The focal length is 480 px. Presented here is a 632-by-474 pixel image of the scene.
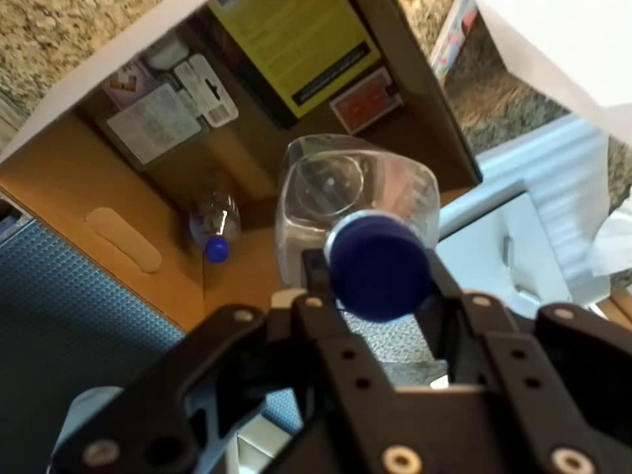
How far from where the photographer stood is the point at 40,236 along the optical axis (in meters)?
1.736

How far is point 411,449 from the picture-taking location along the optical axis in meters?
0.072

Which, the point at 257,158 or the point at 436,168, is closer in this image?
the point at 436,168

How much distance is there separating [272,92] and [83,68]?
0.244 metres

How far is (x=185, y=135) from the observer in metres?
0.677

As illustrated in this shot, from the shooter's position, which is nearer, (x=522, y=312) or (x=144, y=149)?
(x=144, y=149)

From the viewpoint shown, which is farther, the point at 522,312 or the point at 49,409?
the point at 49,409

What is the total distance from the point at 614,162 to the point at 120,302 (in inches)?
71.37

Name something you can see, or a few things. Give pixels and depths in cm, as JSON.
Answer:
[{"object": "yellow book", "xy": [306, 52], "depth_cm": 62.7}, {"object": "red pack", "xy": [364, 99], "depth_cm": 70.1}]

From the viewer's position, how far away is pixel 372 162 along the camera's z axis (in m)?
0.196

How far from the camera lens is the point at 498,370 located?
0.317ft

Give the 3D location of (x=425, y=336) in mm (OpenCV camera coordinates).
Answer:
(35, 32, 158)

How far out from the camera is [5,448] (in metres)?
2.368

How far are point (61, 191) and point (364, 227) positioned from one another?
0.461 m

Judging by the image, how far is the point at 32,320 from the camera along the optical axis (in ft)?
6.356

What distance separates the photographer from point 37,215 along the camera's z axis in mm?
450

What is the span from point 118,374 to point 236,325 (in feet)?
7.835

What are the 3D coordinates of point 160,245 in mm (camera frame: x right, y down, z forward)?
(-209, 12, 637)
